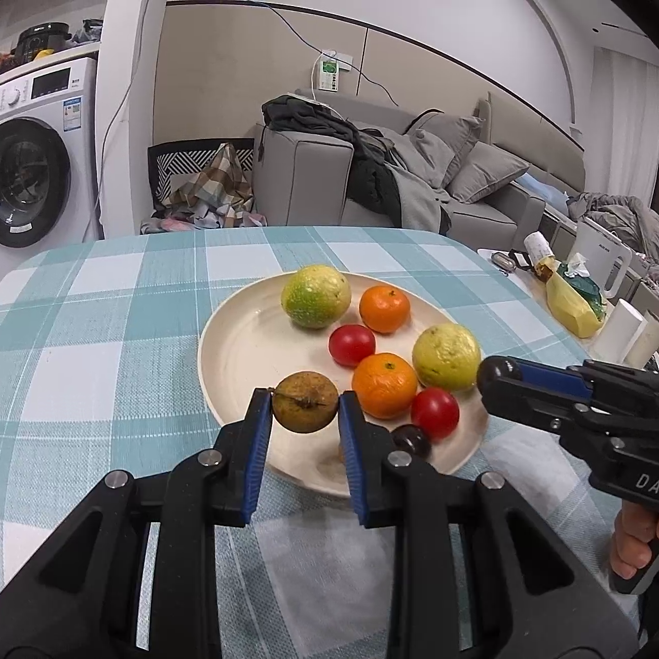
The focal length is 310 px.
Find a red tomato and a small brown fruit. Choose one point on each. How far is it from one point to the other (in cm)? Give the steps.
Red tomato: pixel (351, 344), depth: about 20.3 cm
Small brown fruit: pixel (306, 399), depth: about 11.2 cm
Difference in the image plane: about 3.3 cm
Depth difference = 20.3 - 11.2 = 9.1 cm
Total distance = sqrt(difference in the image plane^2 + depth difference^2) = sqrt(3.3^2 + 9.1^2) = 9.7 cm
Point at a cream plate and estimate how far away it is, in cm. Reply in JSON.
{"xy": [250, 346], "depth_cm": 21.9}
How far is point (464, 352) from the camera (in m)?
0.176
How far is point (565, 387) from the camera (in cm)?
11.8
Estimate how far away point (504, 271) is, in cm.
65.0
